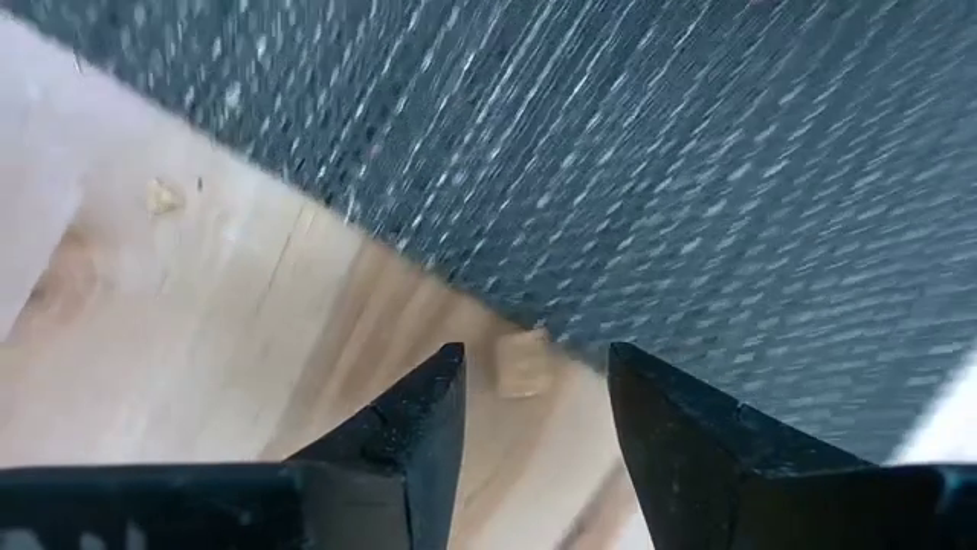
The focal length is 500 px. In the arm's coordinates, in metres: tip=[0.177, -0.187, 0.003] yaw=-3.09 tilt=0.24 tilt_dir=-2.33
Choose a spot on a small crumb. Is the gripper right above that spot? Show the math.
Small crumb: pixel (522, 364)
Going straight down, the gripper lands at: (518, 338)
Error right in the picture ≈ 0.002 m
Error up in the picture ≈ -0.008 m
Picture right, in the arm's axes = (cos(yaw), sin(yaw)) = (cos(-3.09), sin(-3.09)) = (-0.999, -0.052)
Picture up, in the arm's axes = (-sin(yaw), cos(yaw)) = (0.052, -0.999)
Move = error right * picture right + error up * picture up = 0.002 * (-0.999, -0.052) + (-0.008) * (0.052, -0.999) = (-0.002, 0.008) m
New position = tip + move = (0.177, -0.187) + (-0.002, 0.008) = (0.175, -0.179) m
Distance to move = sqrt((-0.002)^2 + 0.008^2) = 0.008 m
Lined up (within 0.02 m)? 0.008 < 0.02, so yes
